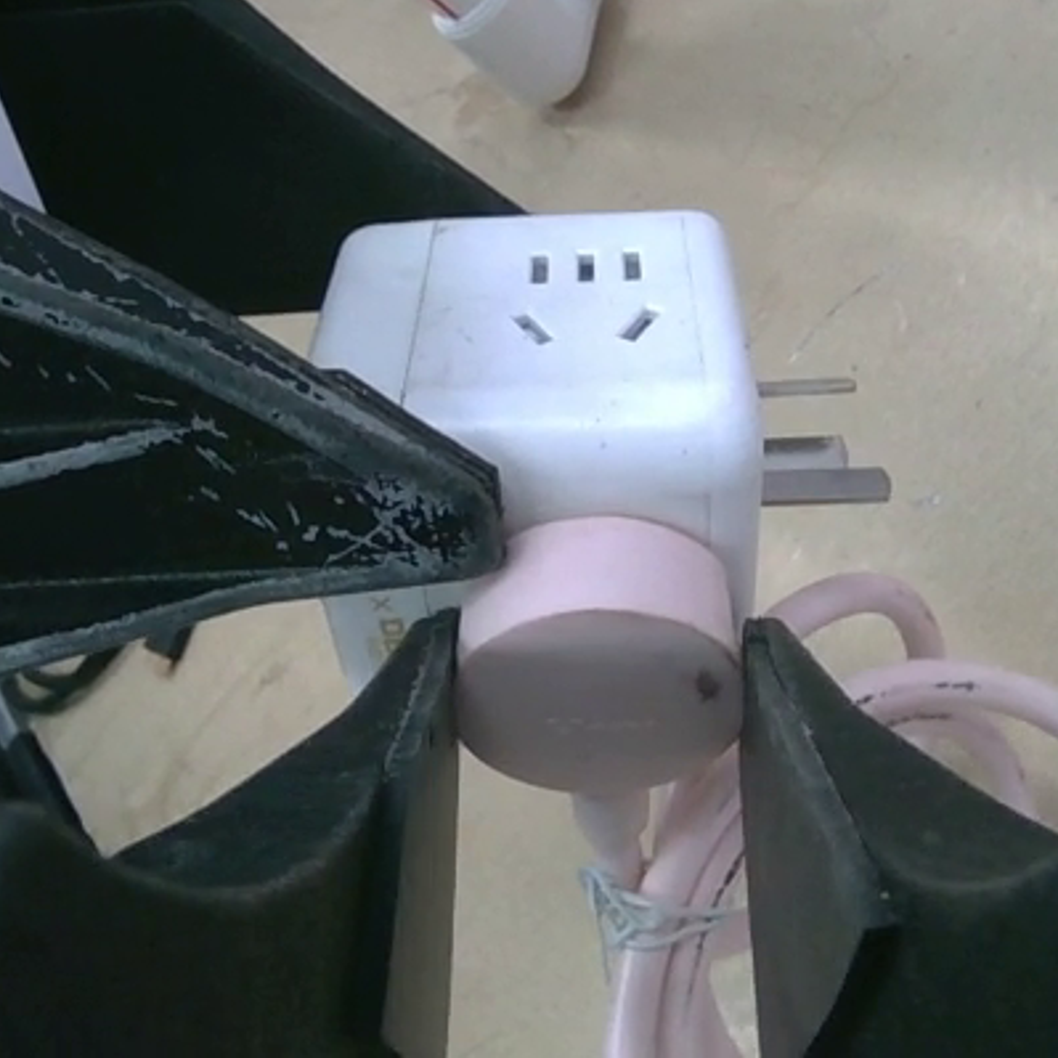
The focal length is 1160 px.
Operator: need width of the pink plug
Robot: 3.1 cm, roughly.
